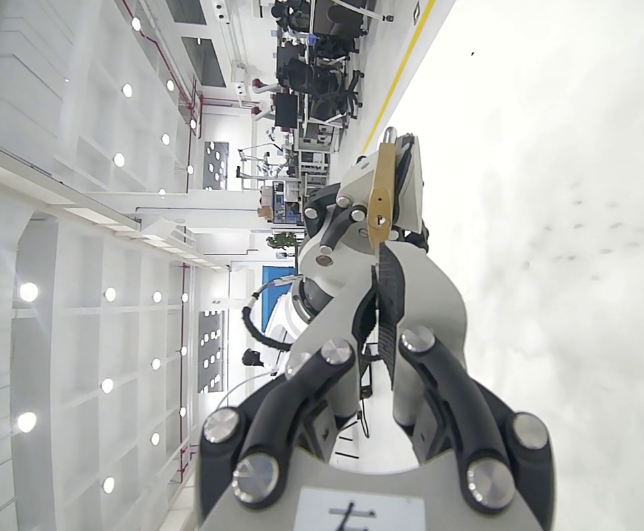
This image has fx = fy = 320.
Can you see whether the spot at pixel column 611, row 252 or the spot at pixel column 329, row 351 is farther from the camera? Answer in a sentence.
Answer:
The spot at pixel column 611, row 252 is the farther one.
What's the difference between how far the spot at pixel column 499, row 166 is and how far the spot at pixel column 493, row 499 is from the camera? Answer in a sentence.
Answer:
It's 9.3 in farther away.
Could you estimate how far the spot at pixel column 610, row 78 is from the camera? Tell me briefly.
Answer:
Close to 7.0 in.
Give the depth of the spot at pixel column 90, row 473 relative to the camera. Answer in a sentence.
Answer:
It's 201.2 in away.
